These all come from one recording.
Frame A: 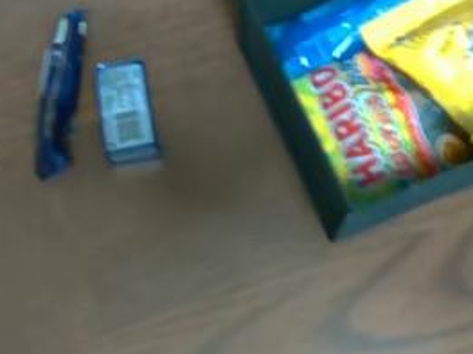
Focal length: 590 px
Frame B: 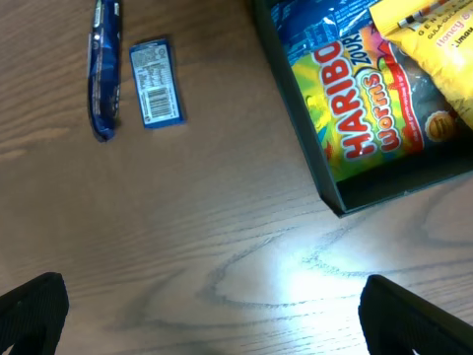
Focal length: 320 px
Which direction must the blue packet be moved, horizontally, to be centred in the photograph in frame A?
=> left
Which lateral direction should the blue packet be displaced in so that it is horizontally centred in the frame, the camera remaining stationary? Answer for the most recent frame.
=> right
